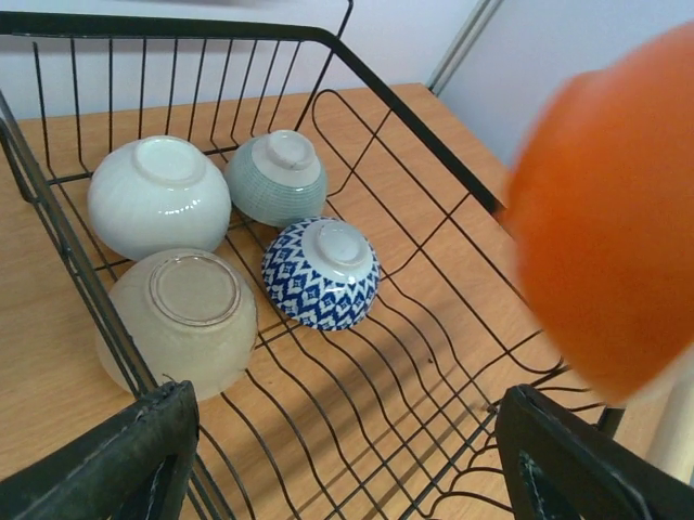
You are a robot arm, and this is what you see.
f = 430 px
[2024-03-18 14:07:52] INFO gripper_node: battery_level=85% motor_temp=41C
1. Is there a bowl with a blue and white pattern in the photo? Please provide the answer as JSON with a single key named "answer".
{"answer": "yes"}
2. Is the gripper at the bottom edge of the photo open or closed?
The gripper is open.
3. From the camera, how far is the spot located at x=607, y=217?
92 millimetres
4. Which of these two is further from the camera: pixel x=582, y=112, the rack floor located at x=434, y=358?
the rack floor located at x=434, y=358
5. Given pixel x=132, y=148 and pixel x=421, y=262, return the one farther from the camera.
pixel x=421, y=262
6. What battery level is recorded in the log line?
The recorded battery level is 85%.
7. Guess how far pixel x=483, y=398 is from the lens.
437 millimetres
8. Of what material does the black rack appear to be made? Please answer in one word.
Metal
